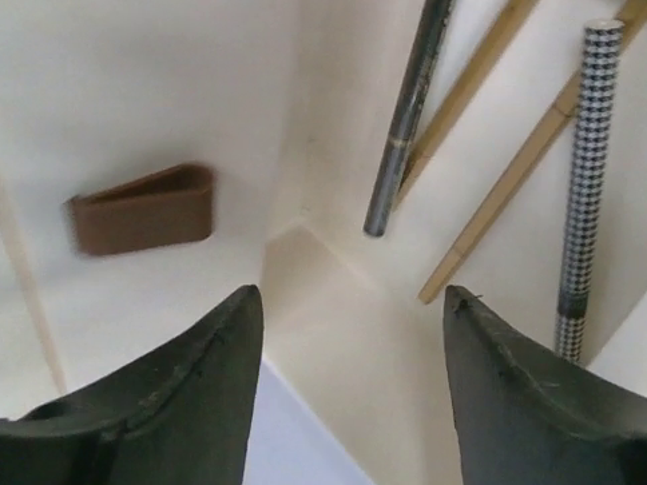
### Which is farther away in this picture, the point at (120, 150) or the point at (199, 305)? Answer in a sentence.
In terms of distance to the camera, between the point at (120, 150) and the point at (199, 305) the larger belongs to the point at (199, 305).

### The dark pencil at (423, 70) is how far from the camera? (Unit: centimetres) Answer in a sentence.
Measured from the camera, the dark pencil at (423, 70) is 19.9 centimeters away.

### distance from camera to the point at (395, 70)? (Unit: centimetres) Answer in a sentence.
The range from the camera to the point at (395, 70) is 21.6 centimeters.

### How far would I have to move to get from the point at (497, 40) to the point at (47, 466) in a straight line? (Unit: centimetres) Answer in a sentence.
The real-world distance between the point at (497, 40) and the point at (47, 466) is approximately 16.8 centimeters.

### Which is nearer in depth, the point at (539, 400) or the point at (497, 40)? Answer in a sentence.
Comparing the point at (539, 400) with the point at (497, 40), the nearer to the camera is the point at (539, 400).

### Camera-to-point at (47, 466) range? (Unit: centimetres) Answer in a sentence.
In this image, the depth of the point at (47, 466) is roughly 4.9 centimeters.

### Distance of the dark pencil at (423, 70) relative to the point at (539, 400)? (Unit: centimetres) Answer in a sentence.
In the real scene, the point at (539, 400) and the dark pencil at (423, 70) are separated by 15.1 centimeters, point to point.

